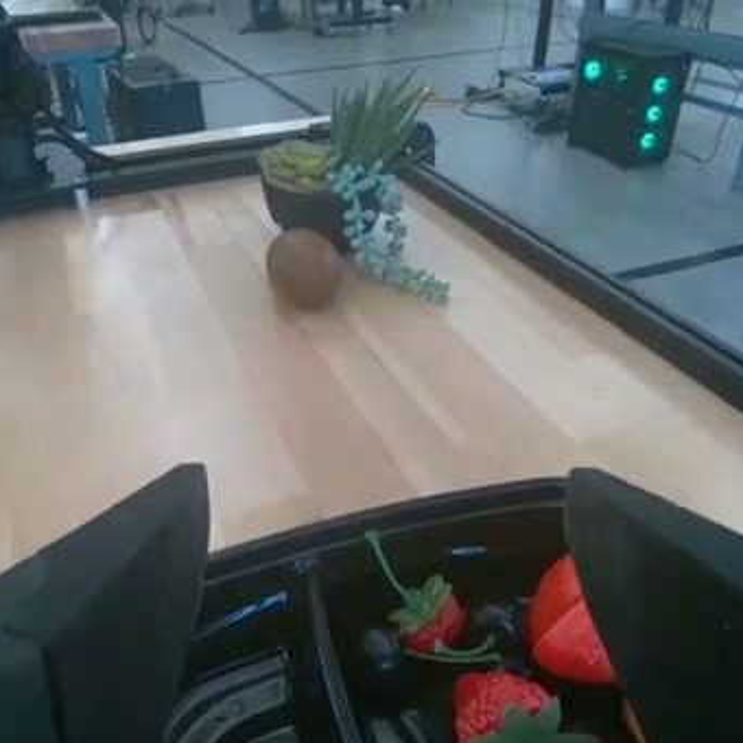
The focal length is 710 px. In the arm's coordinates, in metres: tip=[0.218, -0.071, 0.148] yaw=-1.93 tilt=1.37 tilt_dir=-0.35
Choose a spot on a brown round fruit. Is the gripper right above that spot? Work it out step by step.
Brown round fruit: at (302, 258)
Going straight down, the gripper lands: below the image
Error right in the image ≈ -0.034 m
Error up in the image ≈ 0.379 m
Image right, in the arm's axes = (cos(yaw), sin(yaw)) = (cos(-1.93), sin(-1.93)) = (-0.352, -0.936)
Image up, in the arm's axes = (-sin(yaw), cos(yaw)) = (0.936, -0.352)
Move = error right × image right + error up × image up = -0.034 × (-0.352, -0.936) + 0.379 × (0.936, -0.352) = (0.367, -0.102) m
Target = tip + move = (0.218, -0.071) + (0.367, -0.102) = (0.585, -0.173) m
Length of the move = √(0.367² + (-0.102)²) = 0.381 m
Lined up (within 0.02 m)? 0.381 ≥ 0.02, so no
